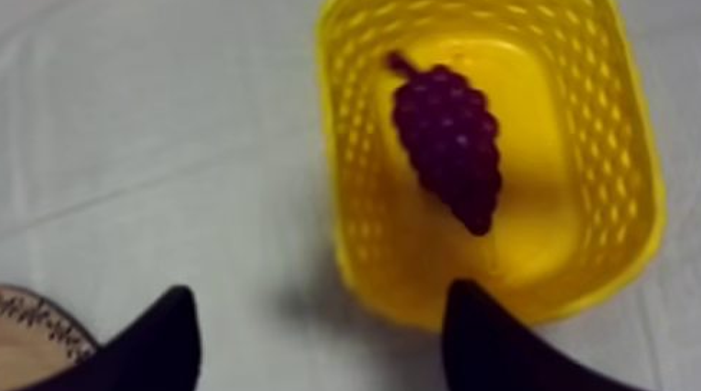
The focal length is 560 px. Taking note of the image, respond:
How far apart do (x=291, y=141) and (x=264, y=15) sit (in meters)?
0.110

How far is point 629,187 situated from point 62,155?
430mm

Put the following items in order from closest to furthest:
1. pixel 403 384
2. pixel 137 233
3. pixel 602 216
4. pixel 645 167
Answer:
pixel 645 167, pixel 602 216, pixel 403 384, pixel 137 233

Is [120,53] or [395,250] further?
[120,53]

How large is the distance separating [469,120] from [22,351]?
40.4 centimetres

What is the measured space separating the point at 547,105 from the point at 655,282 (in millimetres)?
151

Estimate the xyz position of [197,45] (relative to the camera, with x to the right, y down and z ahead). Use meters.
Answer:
(-0.124, -0.122, 0.432)

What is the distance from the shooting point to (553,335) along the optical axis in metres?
0.358

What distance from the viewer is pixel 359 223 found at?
0.305m

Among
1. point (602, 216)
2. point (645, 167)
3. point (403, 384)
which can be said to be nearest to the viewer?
point (645, 167)

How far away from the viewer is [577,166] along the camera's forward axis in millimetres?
362

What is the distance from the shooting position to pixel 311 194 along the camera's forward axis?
0.399 metres

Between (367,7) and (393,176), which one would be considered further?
(393,176)

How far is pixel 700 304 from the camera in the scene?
1.136 ft

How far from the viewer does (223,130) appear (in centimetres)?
41.6

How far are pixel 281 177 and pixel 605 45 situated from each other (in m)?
0.240

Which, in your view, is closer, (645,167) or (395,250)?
(645,167)

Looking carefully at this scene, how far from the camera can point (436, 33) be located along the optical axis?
39.1cm

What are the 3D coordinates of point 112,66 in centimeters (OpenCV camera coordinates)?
(-20.3, -10.9, 44.0)

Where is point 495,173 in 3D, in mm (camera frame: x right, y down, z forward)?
(95, -14, 358)

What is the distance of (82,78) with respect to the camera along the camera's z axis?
44.3 centimetres

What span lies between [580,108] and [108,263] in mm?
369

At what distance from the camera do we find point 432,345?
1.212 ft
